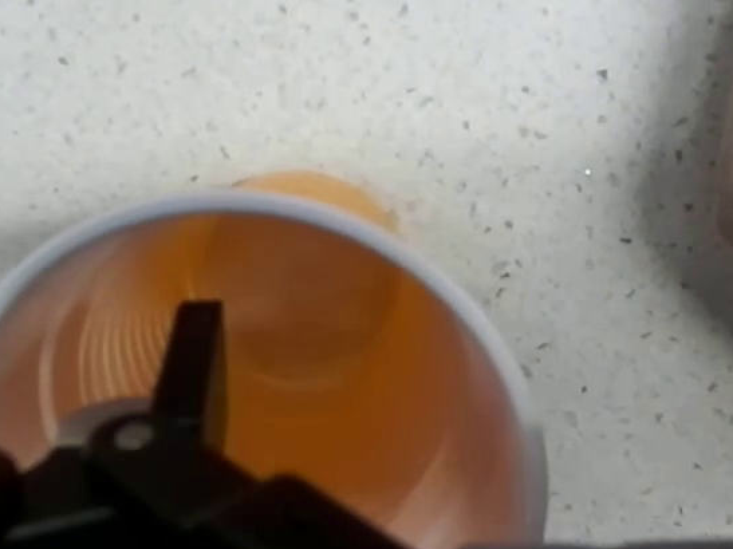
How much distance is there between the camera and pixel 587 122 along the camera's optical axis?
0.830 ft

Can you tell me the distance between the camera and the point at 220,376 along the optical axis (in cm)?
14.5

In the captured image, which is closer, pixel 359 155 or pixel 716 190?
pixel 716 190

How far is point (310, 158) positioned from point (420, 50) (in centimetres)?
3.9

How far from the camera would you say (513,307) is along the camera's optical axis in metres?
0.265

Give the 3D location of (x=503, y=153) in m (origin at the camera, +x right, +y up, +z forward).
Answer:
(0.035, 0.031, 0.255)

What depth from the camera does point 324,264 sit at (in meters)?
0.248

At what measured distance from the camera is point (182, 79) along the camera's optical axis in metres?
0.248

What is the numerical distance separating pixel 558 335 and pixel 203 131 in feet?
0.355

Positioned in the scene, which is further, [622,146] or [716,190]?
[622,146]

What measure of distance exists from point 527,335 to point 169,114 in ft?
0.364

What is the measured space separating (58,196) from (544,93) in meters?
0.129

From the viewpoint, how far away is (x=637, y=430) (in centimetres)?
27.3

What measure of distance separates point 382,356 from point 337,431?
21mm

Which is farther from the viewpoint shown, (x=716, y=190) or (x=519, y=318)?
(x=519, y=318)

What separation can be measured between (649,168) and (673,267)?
27 millimetres

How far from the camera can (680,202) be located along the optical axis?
0.847 ft

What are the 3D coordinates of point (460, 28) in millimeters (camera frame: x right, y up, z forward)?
(23, 62, 247)

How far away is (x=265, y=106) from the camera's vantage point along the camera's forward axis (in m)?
0.250

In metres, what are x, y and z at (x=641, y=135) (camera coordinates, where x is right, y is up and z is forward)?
(0.069, 0.035, 0.254)

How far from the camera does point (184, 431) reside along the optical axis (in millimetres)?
119
